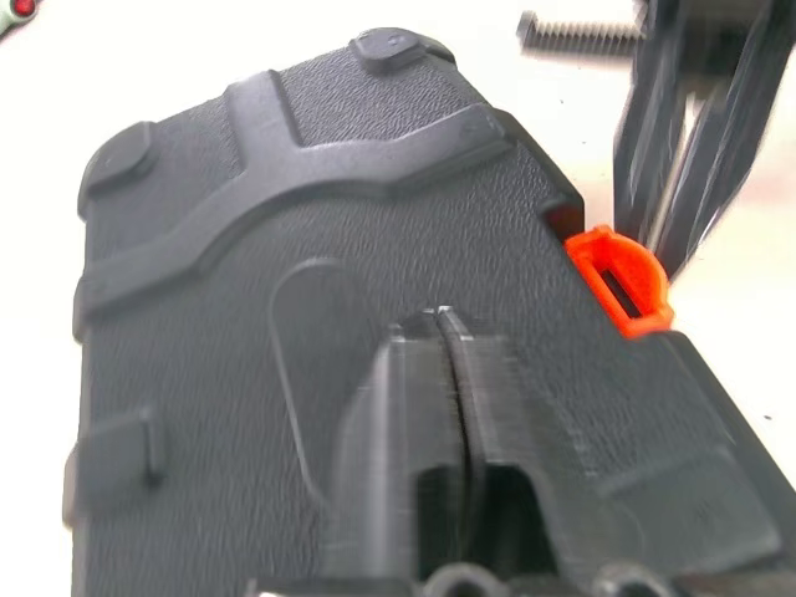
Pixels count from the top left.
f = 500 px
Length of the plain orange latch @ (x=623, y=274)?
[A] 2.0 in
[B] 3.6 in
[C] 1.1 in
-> C
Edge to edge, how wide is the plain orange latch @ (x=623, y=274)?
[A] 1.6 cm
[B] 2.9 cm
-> A
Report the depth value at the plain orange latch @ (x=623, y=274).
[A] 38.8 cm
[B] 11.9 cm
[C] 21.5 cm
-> B
